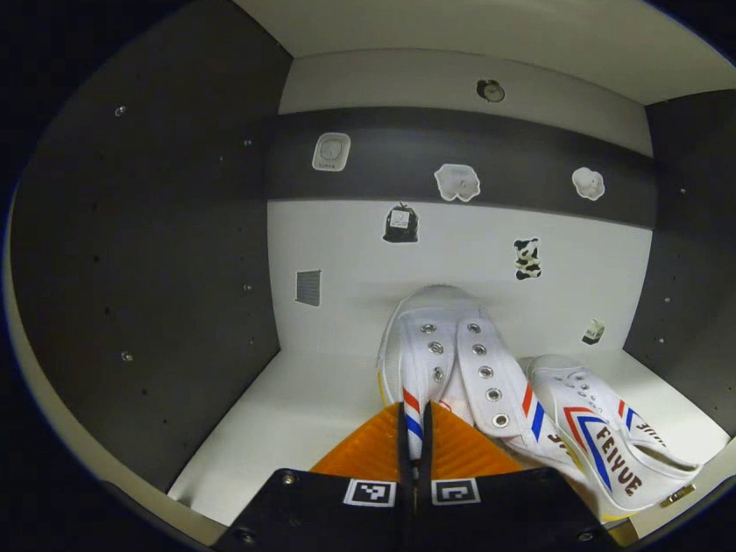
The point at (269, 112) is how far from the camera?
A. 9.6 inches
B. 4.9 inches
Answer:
A
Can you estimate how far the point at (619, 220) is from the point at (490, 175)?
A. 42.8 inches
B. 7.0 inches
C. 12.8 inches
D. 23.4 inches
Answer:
B
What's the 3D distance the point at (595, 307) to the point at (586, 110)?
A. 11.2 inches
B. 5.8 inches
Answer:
A
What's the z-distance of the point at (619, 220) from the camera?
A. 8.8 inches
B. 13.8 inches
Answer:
A
